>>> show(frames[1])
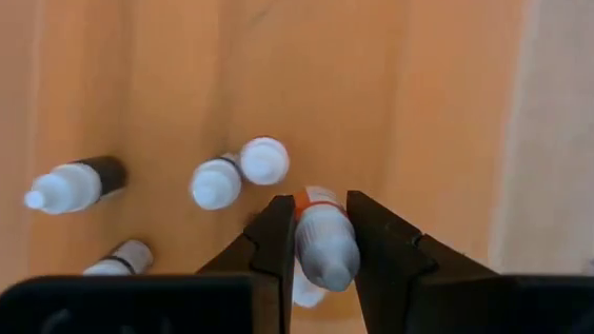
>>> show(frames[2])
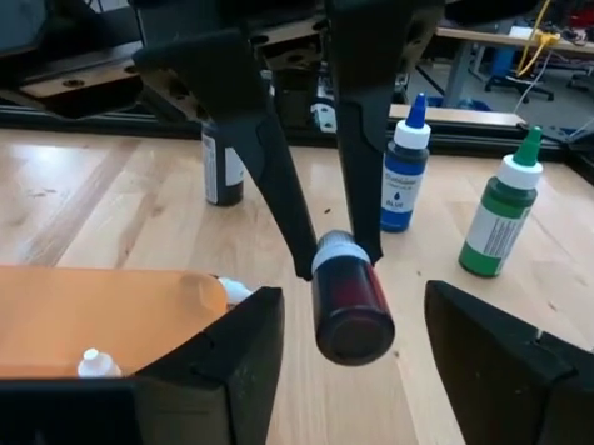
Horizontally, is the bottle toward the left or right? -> Right
